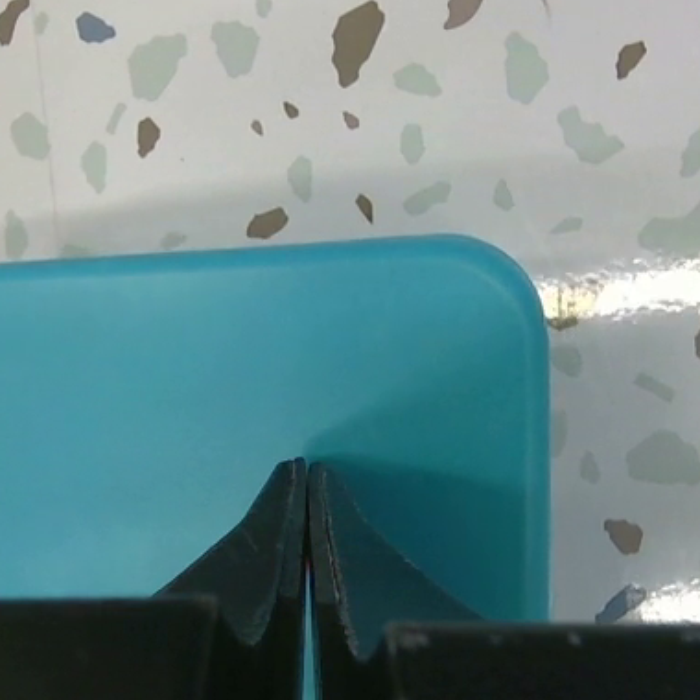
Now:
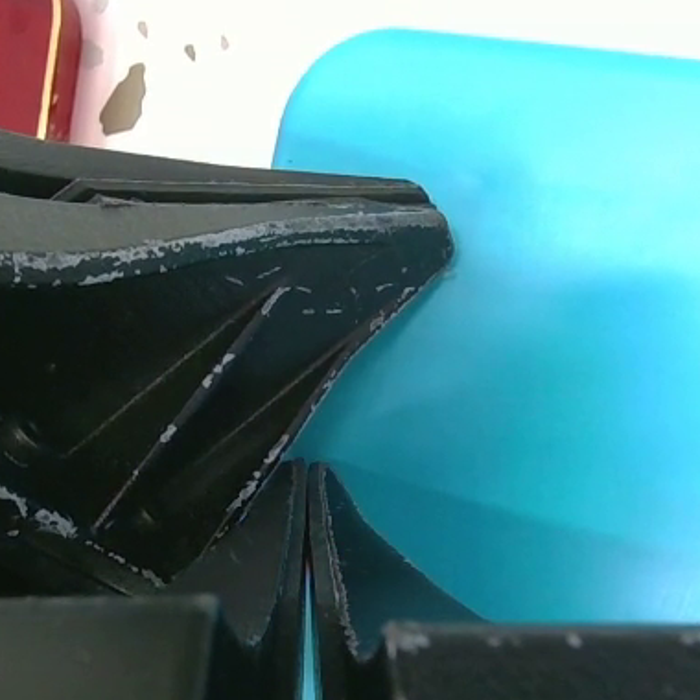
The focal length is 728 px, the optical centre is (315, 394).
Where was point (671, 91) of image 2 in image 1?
[48, 275]
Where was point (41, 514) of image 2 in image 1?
out of view
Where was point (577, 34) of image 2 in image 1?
[118, 202]
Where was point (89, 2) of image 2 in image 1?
out of view
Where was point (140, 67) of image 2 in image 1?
out of view
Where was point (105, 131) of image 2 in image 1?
out of view
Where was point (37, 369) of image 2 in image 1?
out of view
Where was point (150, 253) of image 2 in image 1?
out of view
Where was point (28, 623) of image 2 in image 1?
on the gripper
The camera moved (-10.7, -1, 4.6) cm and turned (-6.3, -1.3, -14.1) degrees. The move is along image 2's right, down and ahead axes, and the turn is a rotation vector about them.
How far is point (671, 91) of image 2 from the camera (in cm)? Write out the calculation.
In image 1: (48, 275)
Lens distortion: small
Corrected for the turn = (48, 275) rotated by (6.3, 1.3, 14.1) degrees = (107, 131)
Disparity in x = 107 - 671 = -564 px
Pixels from centre = 107 - 315 = -208 px
Depth = (focal length * move right - pixels from centre * move ahead) / disparity = (728 * (-10.7) - (-208) * 4.6) / (-564) = (-7789.6 - (-956.8)) / (-564) = -6832.8 / (-564) = 12.1 cm
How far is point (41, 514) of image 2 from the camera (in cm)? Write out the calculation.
In image 1: out of view, so can't triangulate
Depth by eye ≈ 9.3 cm
